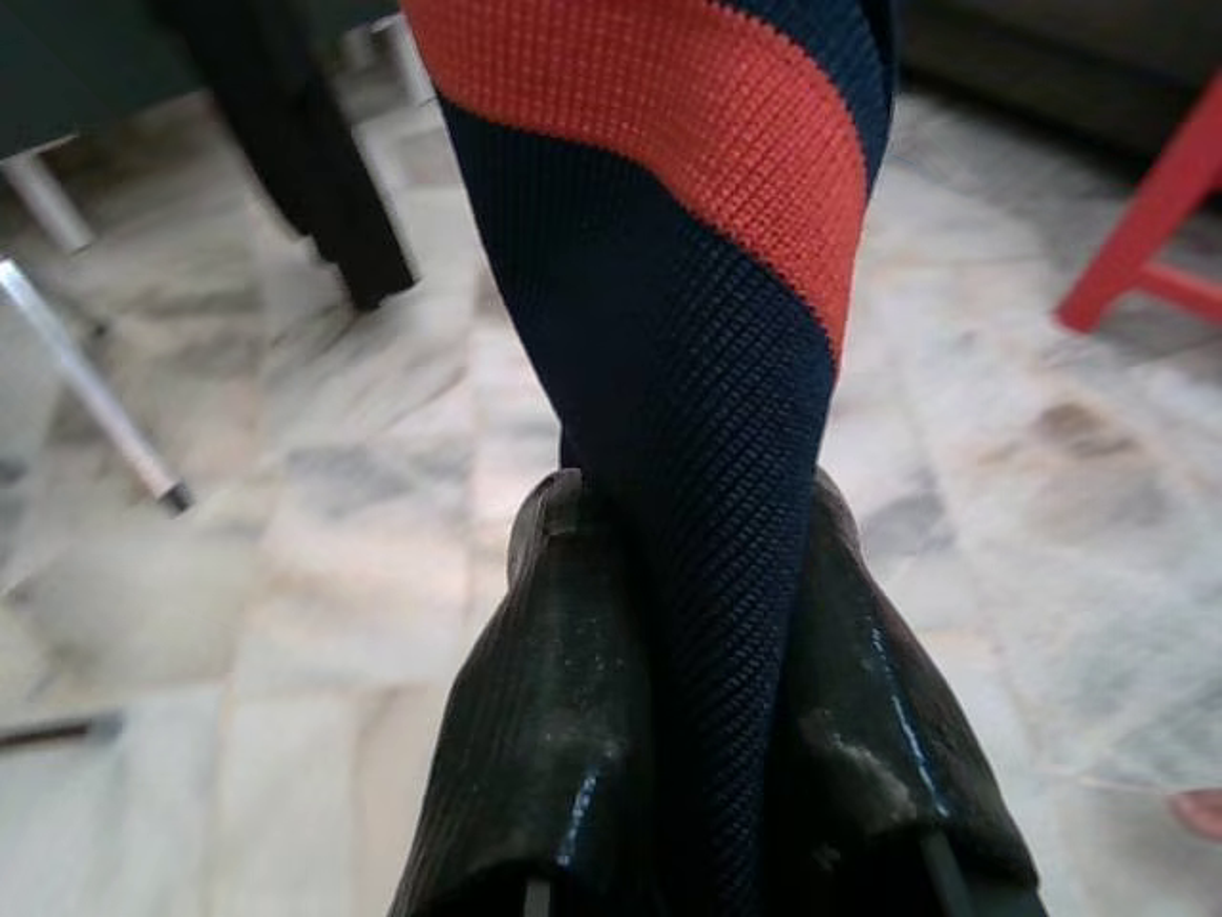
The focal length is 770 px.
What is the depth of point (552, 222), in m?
0.066
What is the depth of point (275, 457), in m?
1.031
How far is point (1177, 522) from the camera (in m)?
0.910
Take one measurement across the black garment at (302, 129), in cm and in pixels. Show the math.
True size: about 12.6 cm
Endpoints: (250, 162), (336, 108)
Size in the image = sqrt((336 - 250)^2 + (162 - 108)^2) = 102 px
